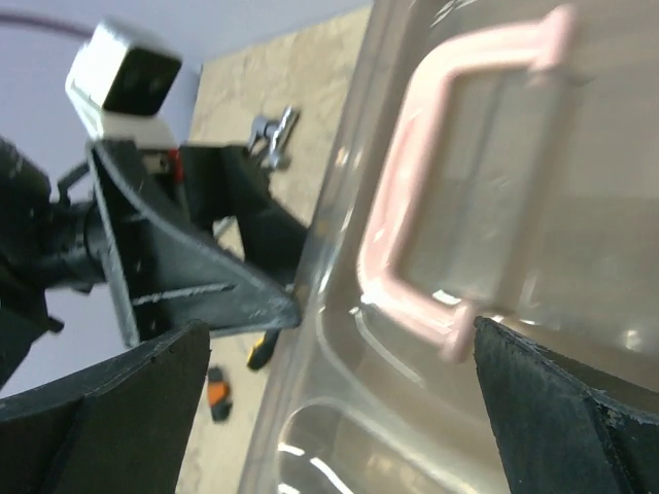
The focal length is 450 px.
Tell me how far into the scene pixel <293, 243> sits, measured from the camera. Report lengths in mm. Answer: Around 292 mm
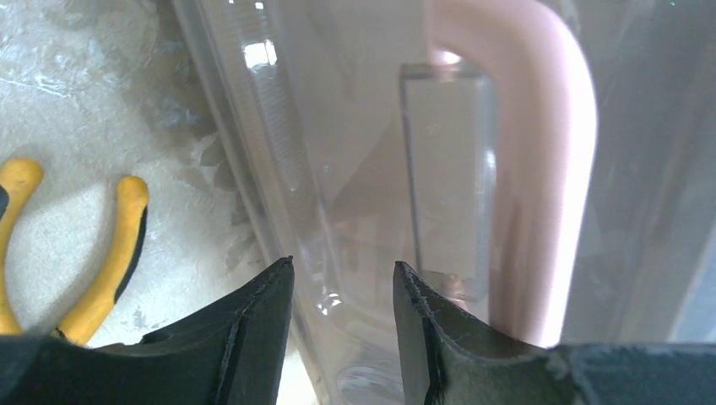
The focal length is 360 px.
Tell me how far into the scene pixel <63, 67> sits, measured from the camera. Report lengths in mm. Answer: Around 144 mm
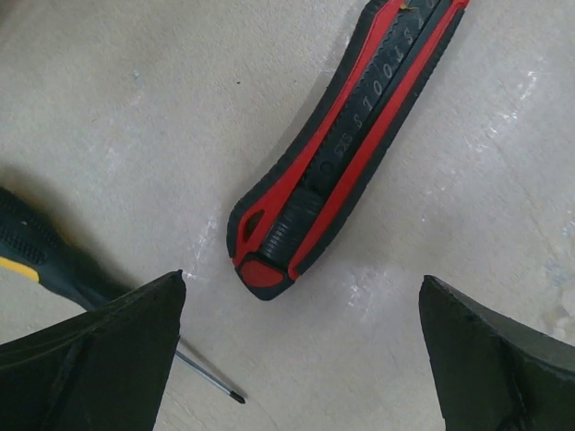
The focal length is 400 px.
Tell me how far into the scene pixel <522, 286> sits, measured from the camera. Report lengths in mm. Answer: Around 173 mm
